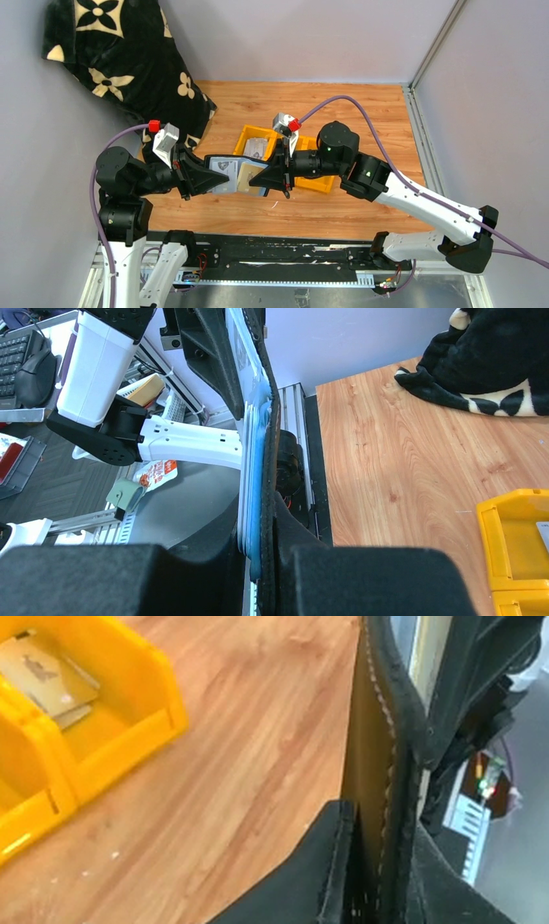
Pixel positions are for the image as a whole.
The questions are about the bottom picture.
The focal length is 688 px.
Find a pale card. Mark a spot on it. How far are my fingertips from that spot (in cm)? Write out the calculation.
Where the fingertips would meet: pixel (375, 818), depth ~ 14.9 cm
Pale card: pixel (46, 673), depth ~ 57.9 cm
Ahead = object depth - fingertip depth = 57.9 - 14.9 = 43.0 cm
Right of the fingertips ~ -28.1 cm
Down from the fingertips ~ -6.8 cm
Total distance = sqrt(ahead**2 + right**2 + down**2) = sqrt(43.0**2 + (-28.1)**2 + (-6.8)**2) = 51.8 cm
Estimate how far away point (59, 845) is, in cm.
51.0
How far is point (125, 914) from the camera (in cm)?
49.9
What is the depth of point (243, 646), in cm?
71.3
